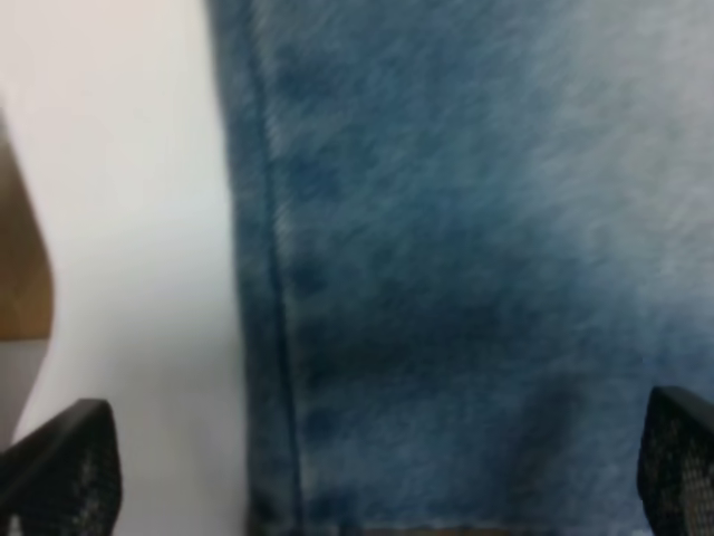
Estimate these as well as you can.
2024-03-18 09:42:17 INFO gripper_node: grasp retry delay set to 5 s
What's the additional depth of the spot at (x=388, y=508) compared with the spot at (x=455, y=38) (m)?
0.042 m.
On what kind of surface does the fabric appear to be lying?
The fabric appears to be lying on a plain white surface.
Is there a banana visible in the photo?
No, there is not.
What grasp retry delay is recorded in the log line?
5 s
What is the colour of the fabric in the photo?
The fabric is blue.
